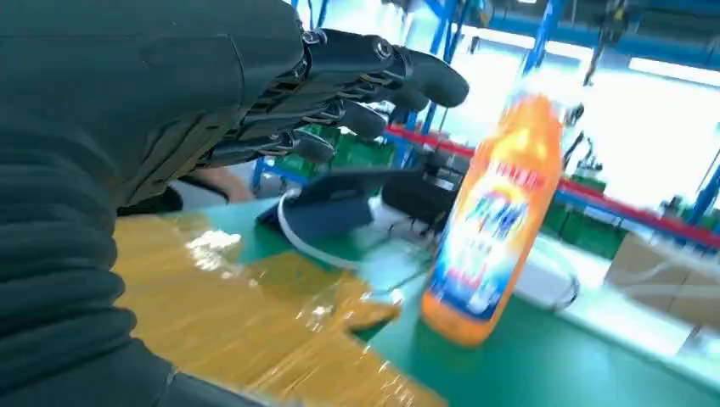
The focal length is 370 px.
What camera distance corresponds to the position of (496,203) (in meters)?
0.361

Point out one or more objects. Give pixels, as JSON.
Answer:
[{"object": "sheet", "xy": [237, 322]}]

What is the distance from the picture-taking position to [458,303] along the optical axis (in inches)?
15.03

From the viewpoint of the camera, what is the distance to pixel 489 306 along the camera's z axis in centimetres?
37.8
